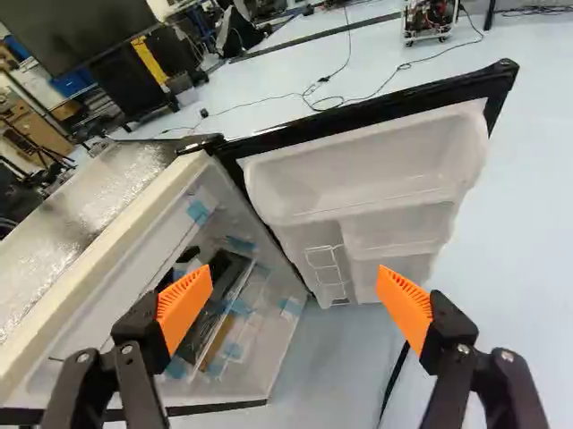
Range to the surface at (129, 130)? Answer in a sentence.
The depth of the surface at (129, 130) is 3371 mm.

Estimate the real-world distance between the surface at (124, 179) and the surface at (339, 21). Answer in a sentence.
From the surface at (124, 179) to the surface at (339, 21) it is 4955 mm.

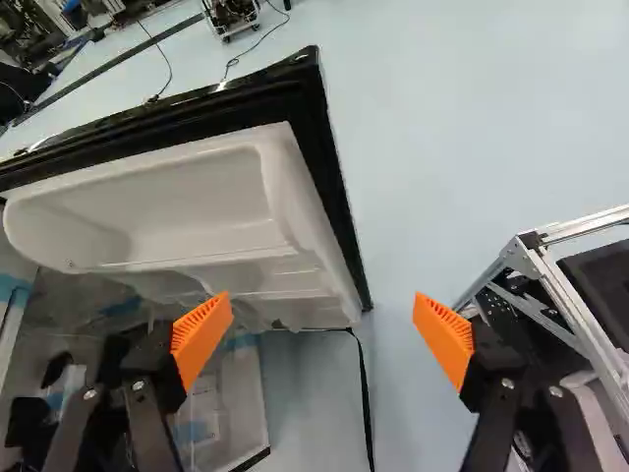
Range to the surface at (105, 313)? Answer in a sentence.
The depth of the surface at (105, 313) is 594 mm.

Estimate the real-world distance between the surface at (75, 86) and the surface at (108, 84). Answer in a sentence.
From the surface at (75, 86) to the surface at (108, 84) it is 882 mm.

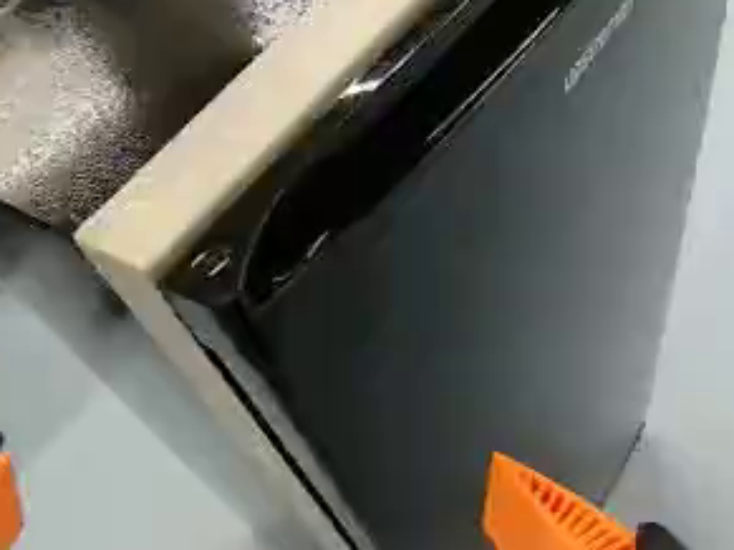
Range to the surface at (518, 541)? Answer in a sentence.
The depth of the surface at (518, 541) is 166 mm.

Estimate the real-world distance between the surface at (518, 541) and the surface at (104, 510). Answer in a sentence.
From the surface at (518, 541) to the surface at (104, 510) it is 1055 mm.

